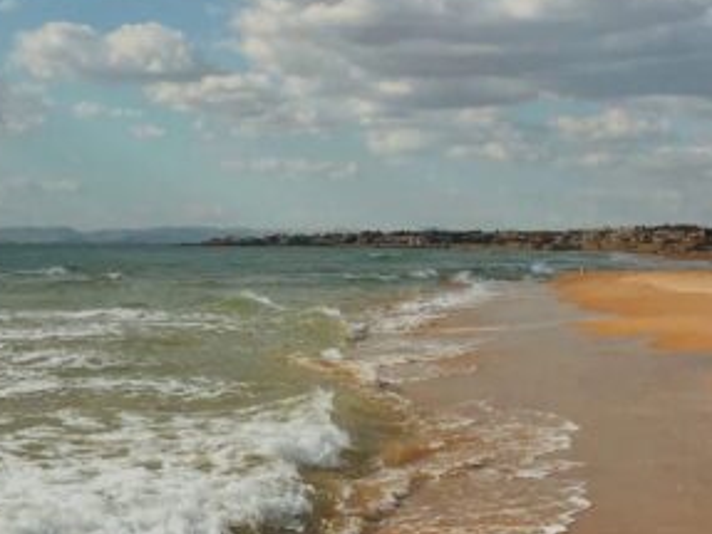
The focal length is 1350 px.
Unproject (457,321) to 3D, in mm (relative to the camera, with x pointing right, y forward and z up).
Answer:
(2920, 38633, -1543)

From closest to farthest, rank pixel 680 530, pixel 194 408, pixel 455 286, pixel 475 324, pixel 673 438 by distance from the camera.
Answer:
pixel 680 530 → pixel 673 438 → pixel 194 408 → pixel 475 324 → pixel 455 286

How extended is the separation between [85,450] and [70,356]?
11032 mm

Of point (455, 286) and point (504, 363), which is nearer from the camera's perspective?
point (504, 363)

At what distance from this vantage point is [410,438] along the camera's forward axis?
55.8ft

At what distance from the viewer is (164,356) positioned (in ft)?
85.9

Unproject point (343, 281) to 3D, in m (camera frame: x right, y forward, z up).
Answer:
(-0.59, 71.12, -0.75)

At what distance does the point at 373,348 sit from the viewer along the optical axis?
29.6 meters

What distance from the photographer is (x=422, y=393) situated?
21.5 metres

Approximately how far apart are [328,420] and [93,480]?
13.9 feet

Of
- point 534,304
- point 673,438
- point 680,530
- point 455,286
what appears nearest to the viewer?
point 680,530

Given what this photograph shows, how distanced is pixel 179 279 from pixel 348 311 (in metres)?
31.0

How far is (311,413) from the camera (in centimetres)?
1763

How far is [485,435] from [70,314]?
24524 mm

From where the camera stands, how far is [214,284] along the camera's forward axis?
6466 centimetres

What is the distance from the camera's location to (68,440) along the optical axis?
1594 centimetres

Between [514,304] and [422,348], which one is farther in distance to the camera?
[514,304]

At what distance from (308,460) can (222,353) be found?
12.1 m

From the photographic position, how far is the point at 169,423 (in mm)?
17429

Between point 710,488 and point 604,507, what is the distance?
1250mm

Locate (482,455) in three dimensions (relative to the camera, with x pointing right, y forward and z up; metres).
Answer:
(1.44, 15.43, -2.11)

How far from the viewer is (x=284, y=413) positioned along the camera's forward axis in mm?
18263
